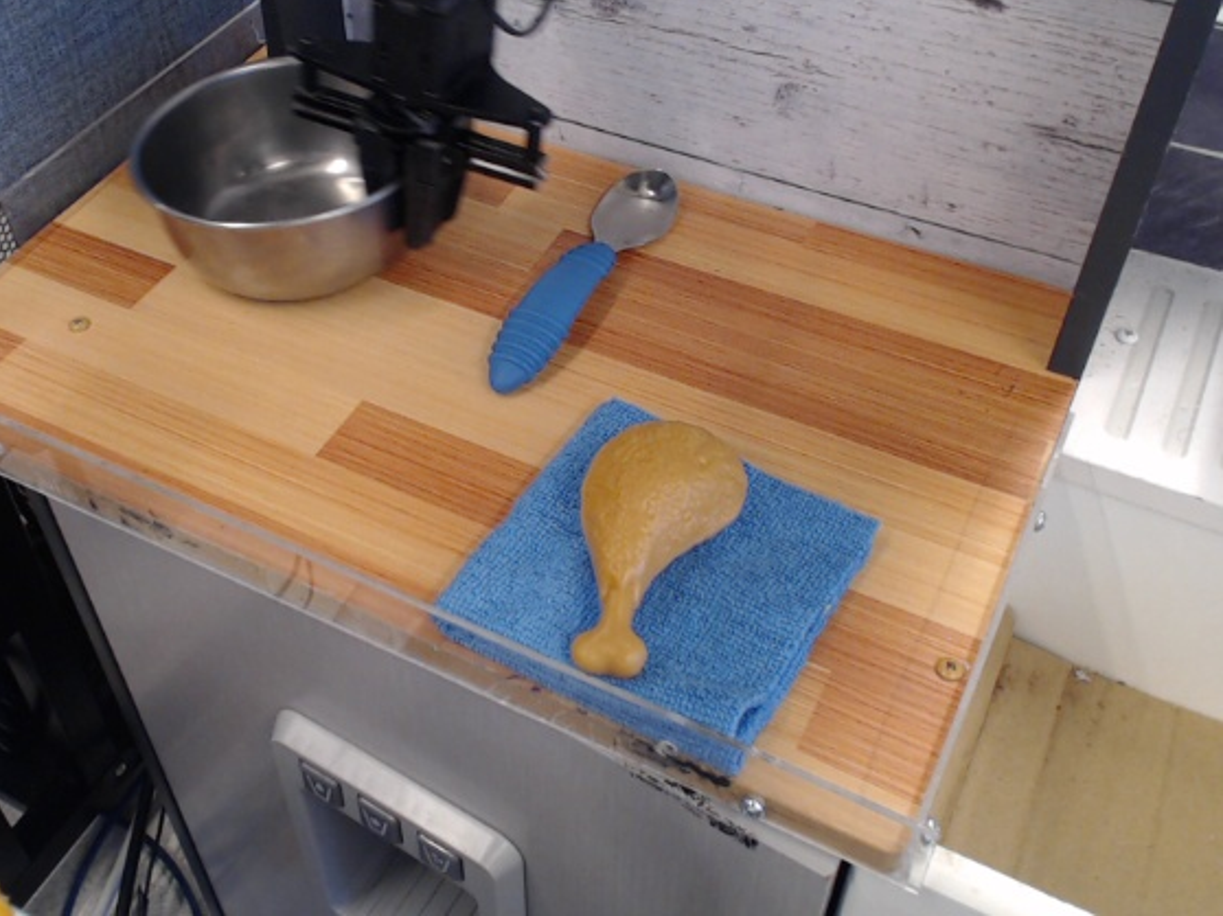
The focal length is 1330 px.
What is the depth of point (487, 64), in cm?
49.1
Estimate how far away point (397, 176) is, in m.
0.506
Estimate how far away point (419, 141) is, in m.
0.483
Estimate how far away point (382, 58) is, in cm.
46.8
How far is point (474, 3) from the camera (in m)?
0.469
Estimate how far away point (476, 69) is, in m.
0.488
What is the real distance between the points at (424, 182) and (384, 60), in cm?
4.7
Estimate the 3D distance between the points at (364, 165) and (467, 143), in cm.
4.1
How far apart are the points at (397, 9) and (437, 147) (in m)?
0.051
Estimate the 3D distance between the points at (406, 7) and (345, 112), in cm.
6.0
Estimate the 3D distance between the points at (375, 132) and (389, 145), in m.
0.007
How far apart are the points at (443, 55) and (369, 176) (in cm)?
6.2
